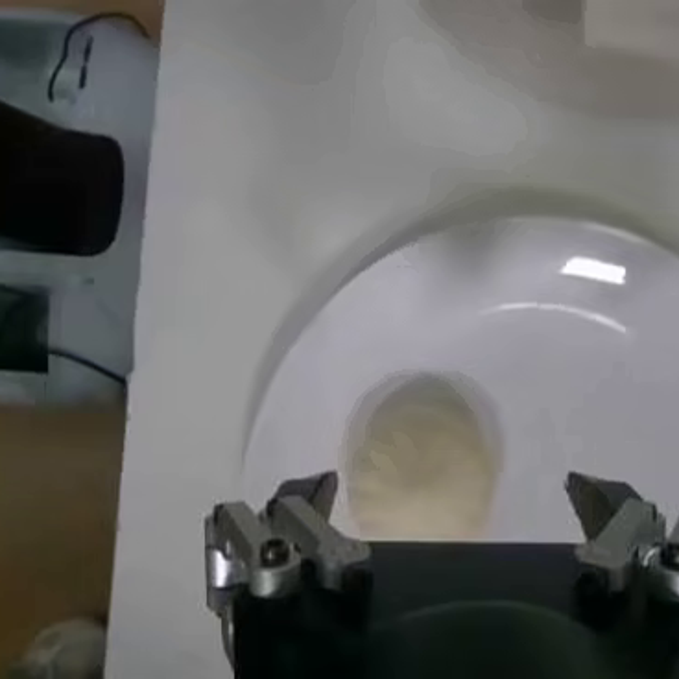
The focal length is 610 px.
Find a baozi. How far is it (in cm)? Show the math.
Location: (423, 447)
Edge pixels: (351, 457), (497, 457)
Size in the image = 497 - 351 = 146 px
Physical size: about 8.1 cm
Distance from the camera = focal length * physical size / size in the image = 610 * 8.1 / 146 = 33.8 cm
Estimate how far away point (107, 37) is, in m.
0.869
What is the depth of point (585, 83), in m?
0.355
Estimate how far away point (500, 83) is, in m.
0.354
